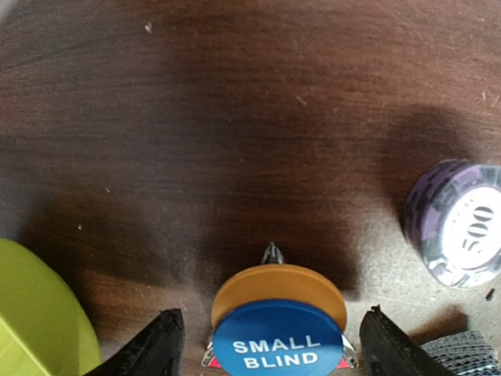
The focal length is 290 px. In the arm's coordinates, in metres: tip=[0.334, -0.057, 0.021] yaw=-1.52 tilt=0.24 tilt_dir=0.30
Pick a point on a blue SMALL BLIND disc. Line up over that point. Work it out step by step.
Blue SMALL BLIND disc: pixel (278, 342)
Spot straight below the gripper: (272, 326)
Error right in the picture ≈ 0.003 m
Error up in the picture ≈ 0.000 m
Picture right, in the arm's axes = (cos(yaw), sin(yaw)) = (cos(-1.52), sin(-1.52)) = (0.051, -0.999)
Picture up, in the arm's axes = (-sin(yaw), cos(yaw)) = (0.999, 0.051)
Move = error right × picture right + error up × picture up = 0.003 × (0.051, -0.999) + 0.000 × (0.999, 0.051) = (0.000, -0.003) m
Target = tip + move = (0.334, -0.057) + (0.000, -0.003) = (0.334, -0.060) m
Distance to move = √(0.000² + (-0.003)²) = 0.003 m
Lined up already (within 0.02 m)? 0.003 < 0.02, so yes
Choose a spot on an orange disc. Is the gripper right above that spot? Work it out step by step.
Orange disc: pixel (278, 285)
Spot straight below the gripper: (272, 326)
Error right in the picture ≈ 0.002 m
Error up in the picture ≈ 0.021 m
Picture right, in the arm's axes = (cos(yaw), sin(yaw)) = (cos(-1.52), sin(-1.52)) = (0.051, -0.999)
Picture up, in the arm's axes = (-sin(yaw), cos(yaw)) = (0.999, 0.051)
Move = error right × picture right + error up × picture up = 0.002 × (0.051, -0.999) + 0.021 × (0.999, 0.051) = (0.021, -0.001) m
Target = tip + move = (0.334, -0.057) + (0.021, -0.001) = (0.355, -0.058) m
Distance to move = √(0.021² + (-0.001)²) = 0.021 m
Lined up (within 0.02 m)? 0.021 ≥ 0.02, so no
